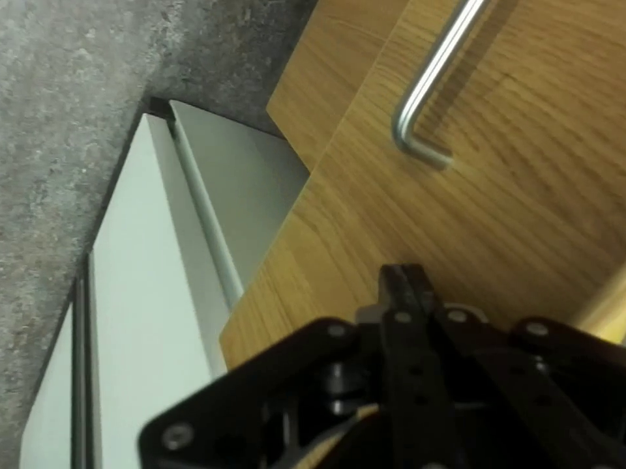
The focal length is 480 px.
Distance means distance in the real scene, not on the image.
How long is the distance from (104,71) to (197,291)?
0.558 m

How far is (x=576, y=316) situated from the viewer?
12.8cm

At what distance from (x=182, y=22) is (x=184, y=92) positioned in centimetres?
12.4

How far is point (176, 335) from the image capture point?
45.5 centimetres

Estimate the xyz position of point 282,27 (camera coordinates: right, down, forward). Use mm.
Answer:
(-57, -384, 887)

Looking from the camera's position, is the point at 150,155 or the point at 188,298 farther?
the point at 150,155

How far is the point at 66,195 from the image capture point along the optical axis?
931mm

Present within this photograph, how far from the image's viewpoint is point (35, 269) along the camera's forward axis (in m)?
0.998

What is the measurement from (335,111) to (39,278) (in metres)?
0.750

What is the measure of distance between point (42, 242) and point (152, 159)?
443mm

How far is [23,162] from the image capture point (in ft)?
2.842

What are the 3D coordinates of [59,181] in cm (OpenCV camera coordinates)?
(-48.3, -10.1, 90.9)

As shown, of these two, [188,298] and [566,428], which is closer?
[566,428]

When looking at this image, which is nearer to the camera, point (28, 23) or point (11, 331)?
point (28, 23)

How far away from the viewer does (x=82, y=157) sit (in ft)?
2.955

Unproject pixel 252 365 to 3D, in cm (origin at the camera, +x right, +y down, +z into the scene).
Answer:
(-1.4, 2.9, 10.7)

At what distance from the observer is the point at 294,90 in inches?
31.39

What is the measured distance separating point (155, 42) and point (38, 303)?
0.626 m

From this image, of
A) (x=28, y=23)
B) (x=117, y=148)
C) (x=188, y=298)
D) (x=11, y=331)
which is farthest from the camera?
(x=11, y=331)

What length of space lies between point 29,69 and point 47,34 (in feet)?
0.217

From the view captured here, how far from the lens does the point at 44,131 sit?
2.784 ft

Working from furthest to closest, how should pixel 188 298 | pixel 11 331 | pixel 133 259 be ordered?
pixel 11 331 > pixel 133 259 > pixel 188 298

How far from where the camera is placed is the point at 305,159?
70.5cm
